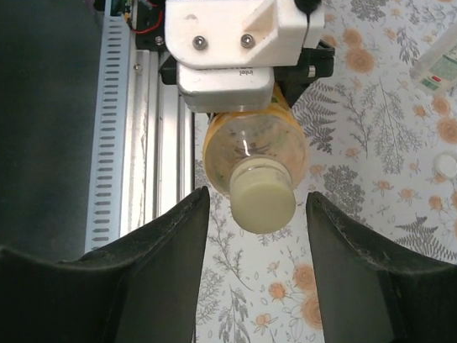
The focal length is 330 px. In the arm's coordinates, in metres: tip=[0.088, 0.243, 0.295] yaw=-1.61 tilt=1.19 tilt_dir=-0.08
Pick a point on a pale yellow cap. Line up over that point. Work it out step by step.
Pale yellow cap: pixel (262, 198)
Where the gripper would land: (257, 197)
Gap right in the image ≈ 0.002 m
Gap up in the image ≈ -0.001 m
Image right, in the arm's axes = (cos(yaw), sin(yaw)) = (cos(-1.61), sin(-1.61)) = (-0.039, -0.999)
Image up, in the arm's axes = (-sin(yaw), cos(yaw)) = (0.999, -0.039)
Move = gap right · image right + gap up · image up = 0.002 · (-0.039, -0.999) + (-0.001) · (0.999, -0.039) = (-0.001, -0.002) m
Target = tip + move = (0.088, 0.243) + (-0.001, -0.002) = (0.087, 0.241) m
Distance to move = √((-0.001)² + (-0.002)²) = 0.002 m
Lined up before moving (within 0.02 m)? 0.002 < 0.02, so yes
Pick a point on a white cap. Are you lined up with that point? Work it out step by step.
White cap: pixel (448, 165)
Where the gripper would land: (257, 197)
Gap right in the image ≈ 0.305 m
Gap up in the image ≈ 0.109 m
Image right, in the arm's axes = (cos(yaw), sin(yaw)) = (cos(-1.61), sin(-1.61)) = (-0.039, -0.999)
Image up, in the arm's axes = (-sin(yaw), cos(yaw)) = (0.999, -0.039)
Move = gap right · image right + gap up · image up = 0.305 · (-0.039, -0.999) + 0.109 · (0.999, -0.039) = (0.097, -0.309) m
Target = tip + move = (0.088, 0.243) + (0.097, -0.309) = (0.185, -0.066) m
Distance to move = √(0.097² + (-0.309)²) = 0.324 m
Lined up (within 0.02 m)? 0.324 ≥ 0.02, so no
